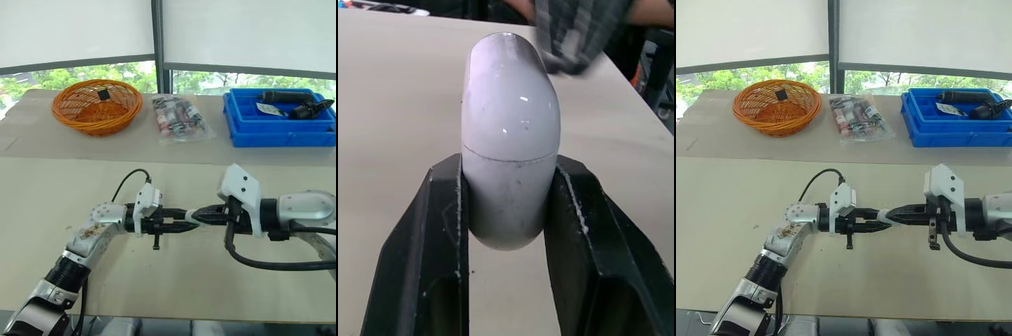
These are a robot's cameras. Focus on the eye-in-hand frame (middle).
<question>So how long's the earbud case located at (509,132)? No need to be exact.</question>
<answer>2 inches</answer>
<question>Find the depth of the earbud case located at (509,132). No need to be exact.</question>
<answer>3 inches</answer>
